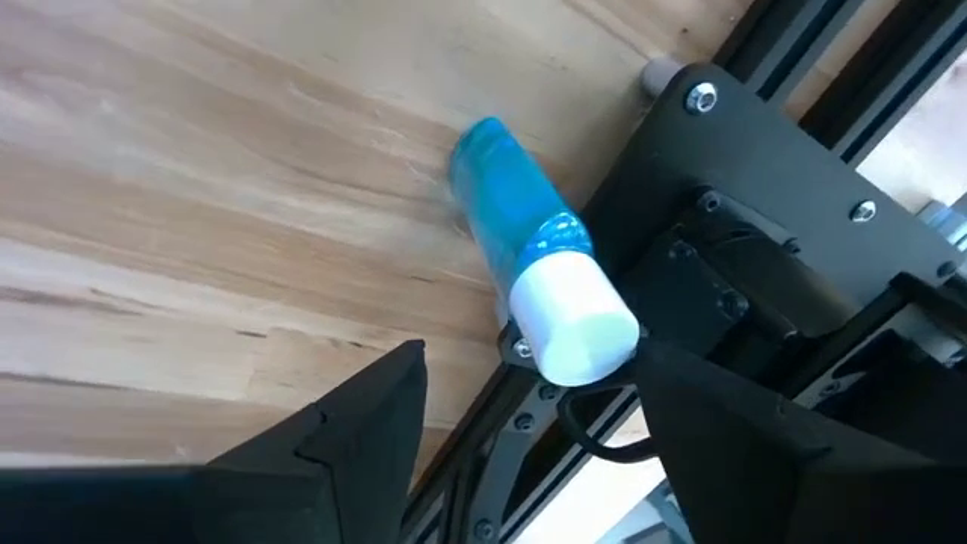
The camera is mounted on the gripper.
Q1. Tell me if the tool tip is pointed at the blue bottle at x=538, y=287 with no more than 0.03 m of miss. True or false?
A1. True

